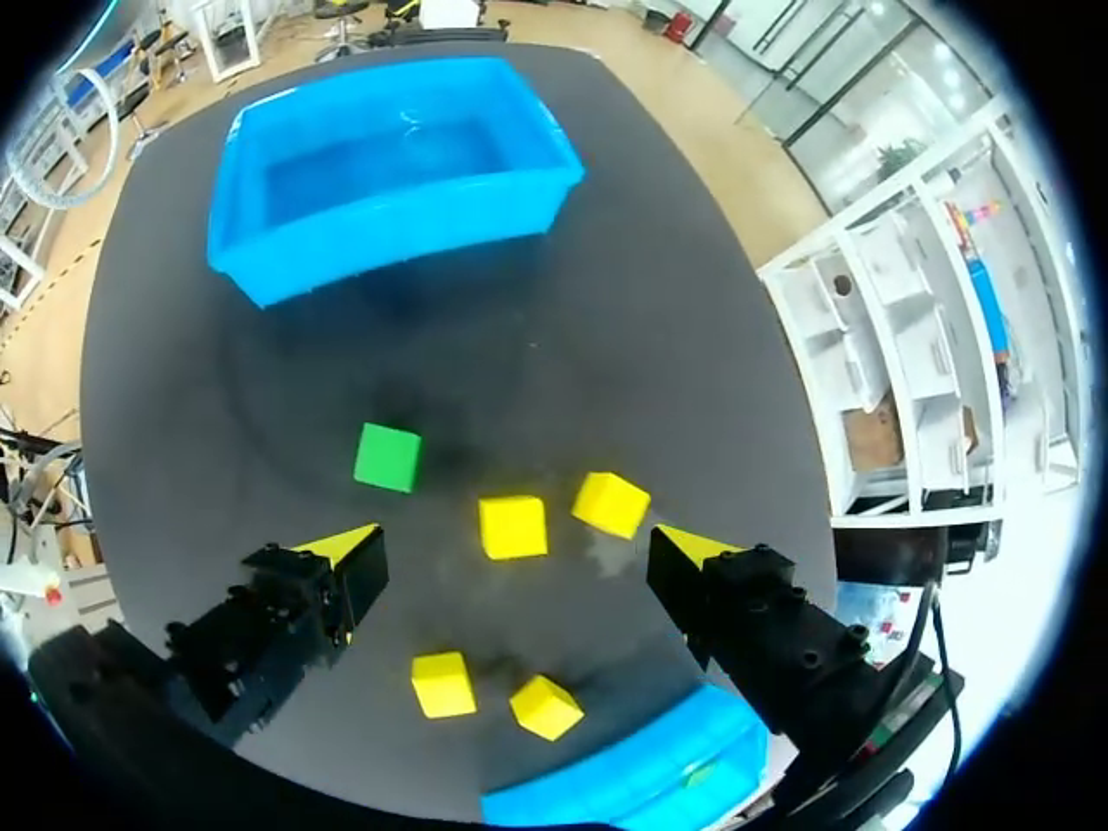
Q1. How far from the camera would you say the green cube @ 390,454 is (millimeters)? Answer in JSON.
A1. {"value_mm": 174}

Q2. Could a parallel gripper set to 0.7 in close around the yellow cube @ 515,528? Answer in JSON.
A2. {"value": false}

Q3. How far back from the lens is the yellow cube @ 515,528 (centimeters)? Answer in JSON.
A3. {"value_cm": 17.9}

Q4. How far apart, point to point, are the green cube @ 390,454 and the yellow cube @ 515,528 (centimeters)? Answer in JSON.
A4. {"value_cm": 7.3}

